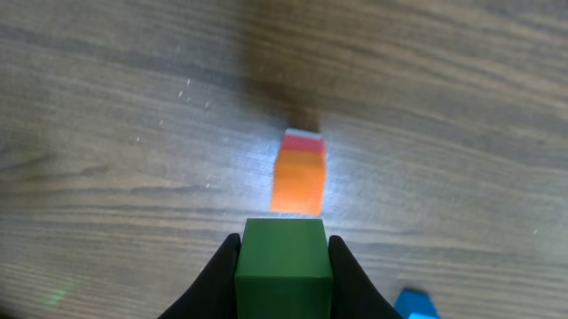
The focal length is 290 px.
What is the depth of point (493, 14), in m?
0.18
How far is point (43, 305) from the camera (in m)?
0.29
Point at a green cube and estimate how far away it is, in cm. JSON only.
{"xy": [282, 274], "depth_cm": 7.8}
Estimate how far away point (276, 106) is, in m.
0.21
